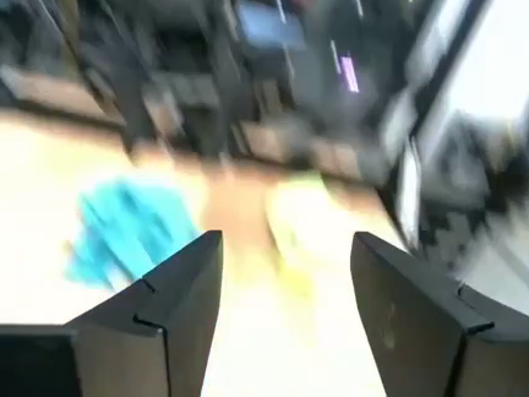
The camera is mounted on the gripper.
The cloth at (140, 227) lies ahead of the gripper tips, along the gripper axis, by 295 mm.
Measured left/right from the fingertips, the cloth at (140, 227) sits 136 mm to the left.
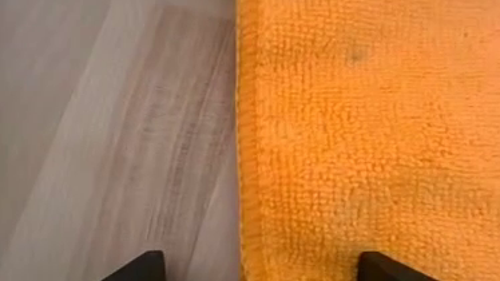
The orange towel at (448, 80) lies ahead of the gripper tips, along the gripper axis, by 36 mm.
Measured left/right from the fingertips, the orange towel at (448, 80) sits 53 mm to the right.
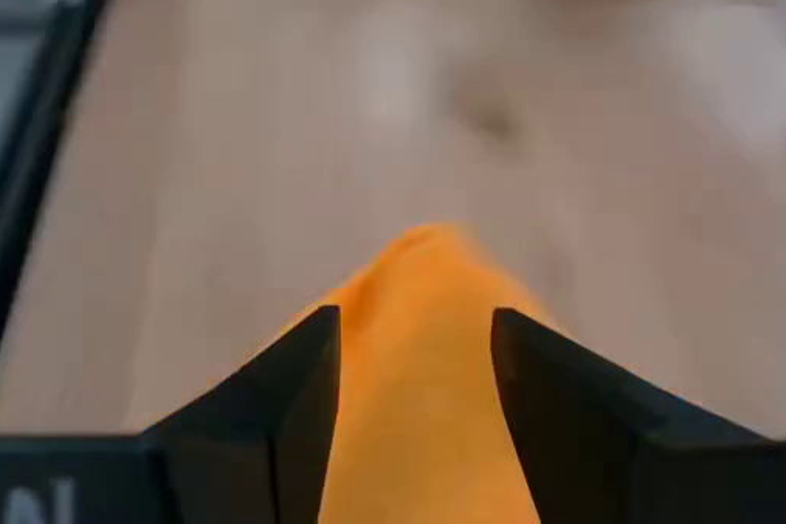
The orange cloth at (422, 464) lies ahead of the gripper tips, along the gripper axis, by 40 mm.
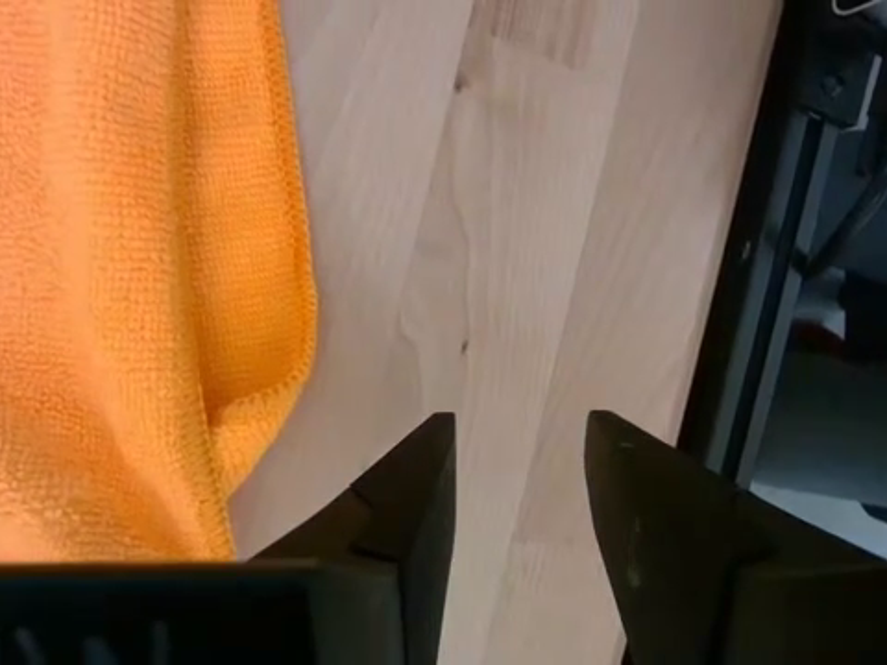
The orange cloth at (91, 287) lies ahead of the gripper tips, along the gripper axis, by 28 mm.
